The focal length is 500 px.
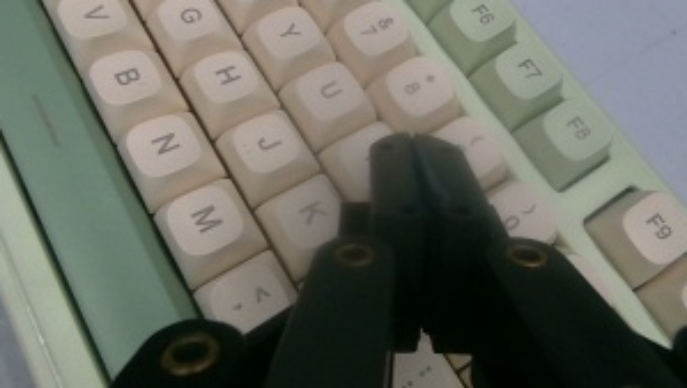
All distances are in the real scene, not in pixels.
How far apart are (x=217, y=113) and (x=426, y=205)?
5.5cm

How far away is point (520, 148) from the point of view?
4.74 inches

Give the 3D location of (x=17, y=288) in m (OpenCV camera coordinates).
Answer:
(-0.063, 0.018, 0.101)

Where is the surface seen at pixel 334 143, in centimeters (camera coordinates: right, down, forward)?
(-0.2, -1.1, 11.2)

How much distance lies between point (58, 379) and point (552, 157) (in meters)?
0.112

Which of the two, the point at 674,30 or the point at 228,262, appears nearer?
the point at 228,262

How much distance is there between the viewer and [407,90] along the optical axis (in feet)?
0.381

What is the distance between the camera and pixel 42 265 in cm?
10.1

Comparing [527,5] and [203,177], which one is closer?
[203,177]

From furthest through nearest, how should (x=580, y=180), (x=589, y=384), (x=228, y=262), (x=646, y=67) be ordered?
(x=646, y=67), (x=580, y=180), (x=228, y=262), (x=589, y=384)

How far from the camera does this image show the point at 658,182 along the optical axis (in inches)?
4.75

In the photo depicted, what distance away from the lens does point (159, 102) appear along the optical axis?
11.0 centimetres

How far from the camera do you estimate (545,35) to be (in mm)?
179

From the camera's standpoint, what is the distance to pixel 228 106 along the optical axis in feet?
0.365

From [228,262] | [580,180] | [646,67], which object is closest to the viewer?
[228,262]

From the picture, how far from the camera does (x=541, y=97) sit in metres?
0.118

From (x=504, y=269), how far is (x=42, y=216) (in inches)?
3.47

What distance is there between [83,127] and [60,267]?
0.029 meters

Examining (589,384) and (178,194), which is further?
(178,194)

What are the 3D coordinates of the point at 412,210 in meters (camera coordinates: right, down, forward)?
(0.011, 0.002, 0.078)

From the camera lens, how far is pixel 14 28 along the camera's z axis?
113mm

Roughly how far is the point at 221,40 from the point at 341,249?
2.72 inches

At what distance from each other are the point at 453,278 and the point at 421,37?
0.074 m
